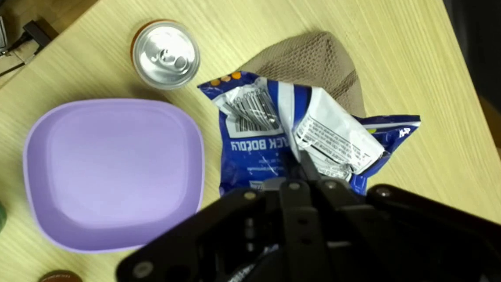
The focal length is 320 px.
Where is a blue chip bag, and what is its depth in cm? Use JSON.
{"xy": [280, 116], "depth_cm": 16.5}
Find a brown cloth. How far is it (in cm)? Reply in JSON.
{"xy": [306, 60], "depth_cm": 38.5}
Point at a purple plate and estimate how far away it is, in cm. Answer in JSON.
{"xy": [113, 154], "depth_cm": 37.0}
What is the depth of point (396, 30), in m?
0.45
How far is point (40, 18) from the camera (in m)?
0.91
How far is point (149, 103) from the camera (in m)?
0.34
